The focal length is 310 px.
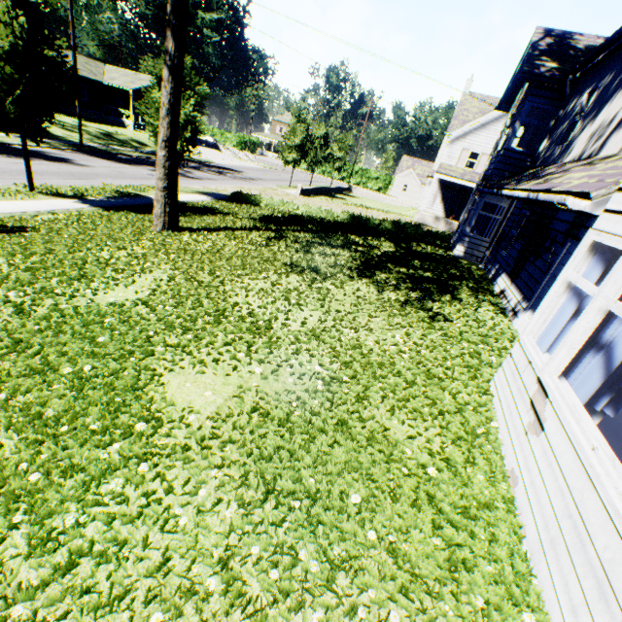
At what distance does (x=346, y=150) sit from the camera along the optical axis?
4269 cm

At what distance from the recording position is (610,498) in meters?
2.13

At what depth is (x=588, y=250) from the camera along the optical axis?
3.80 metres

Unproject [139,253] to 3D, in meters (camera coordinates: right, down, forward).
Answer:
(-4.52, -1.52, 8.20)

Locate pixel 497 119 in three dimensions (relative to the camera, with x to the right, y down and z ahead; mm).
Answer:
(16242, -16751, 27141)

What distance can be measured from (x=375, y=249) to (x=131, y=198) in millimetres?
11461

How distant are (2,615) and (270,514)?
1.71m

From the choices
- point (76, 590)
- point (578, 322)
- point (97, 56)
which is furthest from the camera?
point (97, 56)

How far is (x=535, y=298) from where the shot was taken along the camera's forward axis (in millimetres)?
7262

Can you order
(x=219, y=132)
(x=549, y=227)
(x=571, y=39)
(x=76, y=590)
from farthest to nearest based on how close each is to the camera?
(x=219, y=132)
(x=571, y=39)
(x=549, y=227)
(x=76, y=590)

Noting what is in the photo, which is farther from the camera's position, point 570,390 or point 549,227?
point 549,227

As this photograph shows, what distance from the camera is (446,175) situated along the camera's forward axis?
83.9 feet

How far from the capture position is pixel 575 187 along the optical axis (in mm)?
4547

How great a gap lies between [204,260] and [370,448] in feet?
21.8

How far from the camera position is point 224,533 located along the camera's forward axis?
2.51 meters

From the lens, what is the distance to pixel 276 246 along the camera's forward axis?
10.7m

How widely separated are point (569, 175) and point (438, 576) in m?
7.05

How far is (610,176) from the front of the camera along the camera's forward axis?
4.25 m

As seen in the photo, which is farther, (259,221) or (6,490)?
(259,221)

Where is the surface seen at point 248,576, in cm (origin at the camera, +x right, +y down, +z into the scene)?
(-46, 196, 229)

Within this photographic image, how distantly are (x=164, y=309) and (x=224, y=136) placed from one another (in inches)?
2827

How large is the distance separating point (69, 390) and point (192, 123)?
1656cm

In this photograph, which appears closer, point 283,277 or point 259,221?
point 283,277
